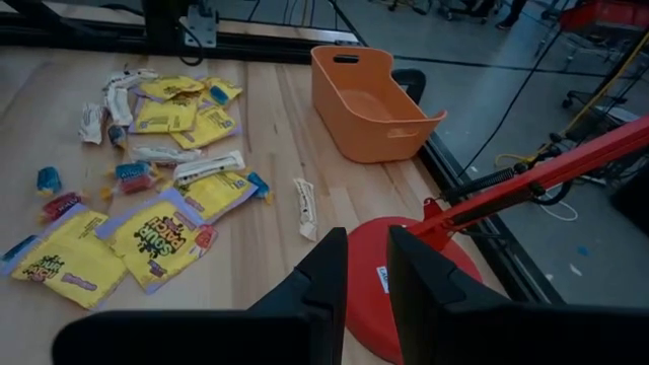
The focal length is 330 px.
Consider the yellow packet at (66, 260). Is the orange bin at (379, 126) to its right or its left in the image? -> right
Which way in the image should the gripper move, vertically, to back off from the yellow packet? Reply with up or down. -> up
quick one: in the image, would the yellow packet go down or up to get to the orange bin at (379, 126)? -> up
